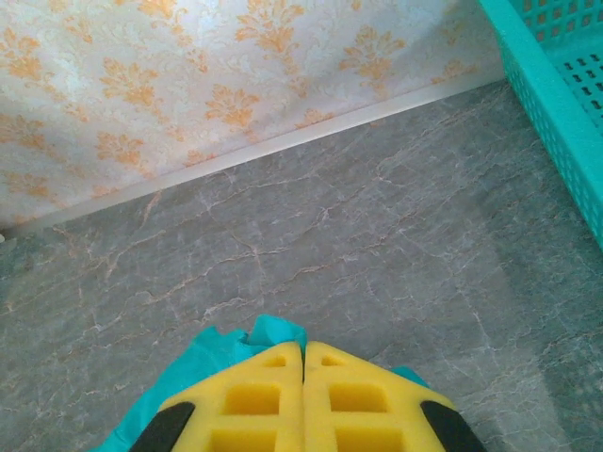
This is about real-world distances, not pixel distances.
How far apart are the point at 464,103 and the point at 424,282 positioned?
0.538ft

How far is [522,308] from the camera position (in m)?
0.22

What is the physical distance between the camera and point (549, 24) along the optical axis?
285 mm

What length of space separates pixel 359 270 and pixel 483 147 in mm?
137

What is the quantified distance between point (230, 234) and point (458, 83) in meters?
0.25

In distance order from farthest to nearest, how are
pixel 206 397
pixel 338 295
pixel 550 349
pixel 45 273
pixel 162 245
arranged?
pixel 45 273 → pixel 162 245 → pixel 338 295 → pixel 550 349 → pixel 206 397

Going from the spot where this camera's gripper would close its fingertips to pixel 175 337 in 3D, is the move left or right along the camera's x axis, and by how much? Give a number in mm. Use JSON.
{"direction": "left", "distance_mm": 107}

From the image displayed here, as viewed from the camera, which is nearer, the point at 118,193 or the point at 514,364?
the point at 514,364

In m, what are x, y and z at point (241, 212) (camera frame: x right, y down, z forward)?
(-0.059, -0.010, 0.343)

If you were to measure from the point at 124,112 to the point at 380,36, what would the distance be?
255mm

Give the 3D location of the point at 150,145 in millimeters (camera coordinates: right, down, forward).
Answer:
(-171, -85, 404)

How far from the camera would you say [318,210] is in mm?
312

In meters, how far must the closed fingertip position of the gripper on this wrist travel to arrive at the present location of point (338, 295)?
0.18

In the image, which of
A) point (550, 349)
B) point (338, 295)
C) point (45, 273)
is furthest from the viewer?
point (45, 273)

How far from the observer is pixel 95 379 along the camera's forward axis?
12.26 inches

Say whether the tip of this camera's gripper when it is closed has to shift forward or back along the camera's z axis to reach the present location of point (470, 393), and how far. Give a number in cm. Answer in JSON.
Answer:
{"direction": "forward", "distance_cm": 11.6}

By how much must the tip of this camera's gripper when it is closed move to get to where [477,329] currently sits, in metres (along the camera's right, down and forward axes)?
(0.105, 0.030, 0.131)

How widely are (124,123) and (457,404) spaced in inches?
15.05

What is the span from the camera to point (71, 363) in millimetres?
330

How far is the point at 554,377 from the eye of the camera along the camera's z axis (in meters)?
0.20

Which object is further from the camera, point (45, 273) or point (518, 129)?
point (45, 273)

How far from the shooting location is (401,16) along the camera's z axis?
302mm

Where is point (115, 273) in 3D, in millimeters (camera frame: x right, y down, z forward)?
(-189, 51, 365)

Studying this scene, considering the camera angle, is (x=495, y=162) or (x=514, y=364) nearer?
(x=514, y=364)

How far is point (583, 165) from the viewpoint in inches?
5.75

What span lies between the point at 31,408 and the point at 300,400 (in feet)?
1.24

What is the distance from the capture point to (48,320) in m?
0.37
